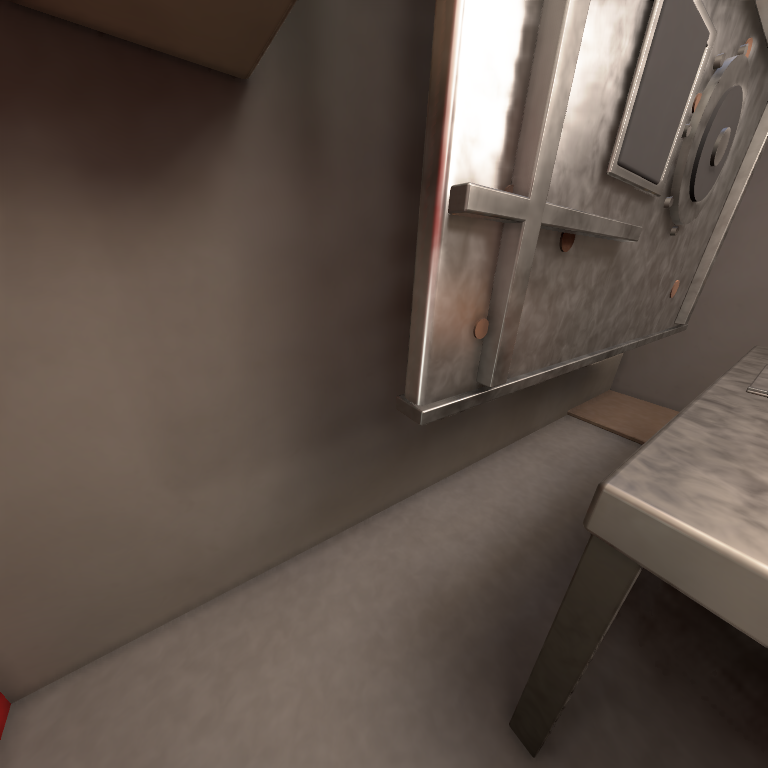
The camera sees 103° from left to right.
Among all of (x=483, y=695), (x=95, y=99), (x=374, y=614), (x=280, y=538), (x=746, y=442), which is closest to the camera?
(x=95, y=99)

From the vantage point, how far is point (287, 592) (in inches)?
41.06

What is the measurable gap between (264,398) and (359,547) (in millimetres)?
745

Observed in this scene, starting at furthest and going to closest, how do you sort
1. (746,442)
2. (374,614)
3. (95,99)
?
(374,614) → (746,442) → (95,99)

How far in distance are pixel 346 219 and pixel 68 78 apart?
536 mm

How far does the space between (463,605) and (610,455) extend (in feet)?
4.77

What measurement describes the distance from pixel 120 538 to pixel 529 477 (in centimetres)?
171.9

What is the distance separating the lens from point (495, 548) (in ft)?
4.06

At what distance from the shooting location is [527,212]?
21.32 inches

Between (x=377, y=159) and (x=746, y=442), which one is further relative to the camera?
(x=377, y=159)

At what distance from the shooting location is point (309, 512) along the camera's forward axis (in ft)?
3.71

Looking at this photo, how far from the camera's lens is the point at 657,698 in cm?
82.9

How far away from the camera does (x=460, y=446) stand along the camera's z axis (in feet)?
5.24

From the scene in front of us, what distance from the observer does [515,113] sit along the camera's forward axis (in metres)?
0.51

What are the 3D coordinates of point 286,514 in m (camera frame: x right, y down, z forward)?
(-0.345, 0.462, 1.071)

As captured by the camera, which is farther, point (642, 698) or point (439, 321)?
point (642, 698)

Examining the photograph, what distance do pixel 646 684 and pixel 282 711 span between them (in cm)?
100.7

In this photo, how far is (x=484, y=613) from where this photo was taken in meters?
1.01

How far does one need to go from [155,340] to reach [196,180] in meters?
0.35

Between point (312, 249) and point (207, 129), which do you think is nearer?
point (207, 129)

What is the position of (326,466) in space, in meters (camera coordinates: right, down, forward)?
(-0.210, 0.301, 1.102)

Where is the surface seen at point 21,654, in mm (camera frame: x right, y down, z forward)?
(-887, 662, 740)

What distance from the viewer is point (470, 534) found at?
1.29 metres
